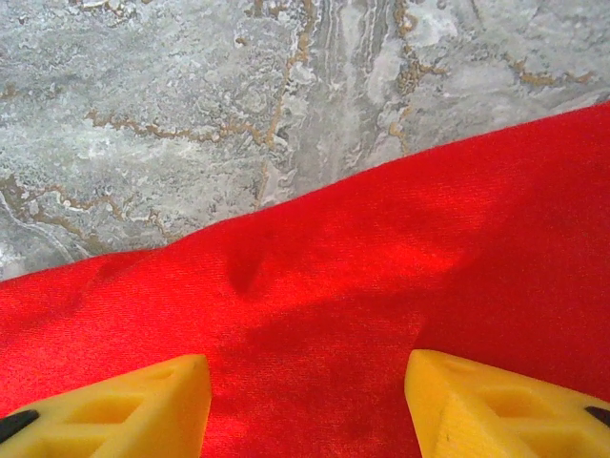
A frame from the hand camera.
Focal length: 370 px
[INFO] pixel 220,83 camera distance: 116 mm
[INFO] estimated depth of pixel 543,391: 68 mm
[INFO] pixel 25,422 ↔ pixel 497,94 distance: 118 mm
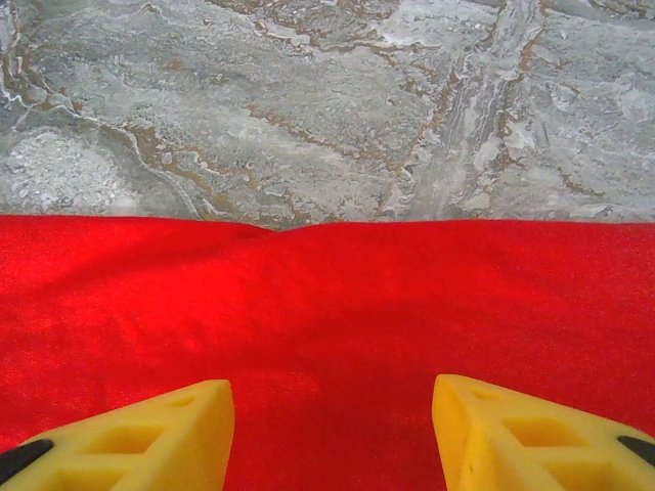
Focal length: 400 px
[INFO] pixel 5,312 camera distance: 152 mm
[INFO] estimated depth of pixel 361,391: 136 mm
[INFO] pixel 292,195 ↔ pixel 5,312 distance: 119 mm
